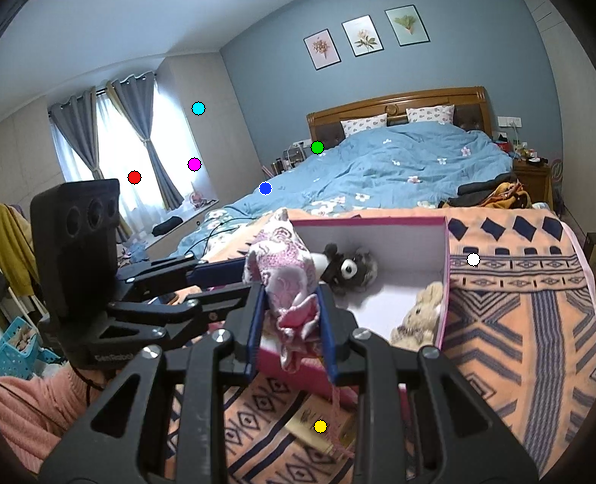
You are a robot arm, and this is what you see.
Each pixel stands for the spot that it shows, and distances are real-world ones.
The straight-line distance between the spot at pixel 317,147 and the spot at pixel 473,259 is 2.25 metres.
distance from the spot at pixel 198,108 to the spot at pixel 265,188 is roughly 1.64 metres
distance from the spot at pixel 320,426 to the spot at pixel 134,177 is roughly 2.73 metres
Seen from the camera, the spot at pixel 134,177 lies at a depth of 2.03 metres.
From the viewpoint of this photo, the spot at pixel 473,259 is 0.32 metres away.
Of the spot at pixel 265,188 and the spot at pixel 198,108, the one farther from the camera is the spot at pixel 198,108.
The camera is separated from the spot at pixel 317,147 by 2.32 metres.
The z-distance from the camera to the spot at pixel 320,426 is 0.18 metres.
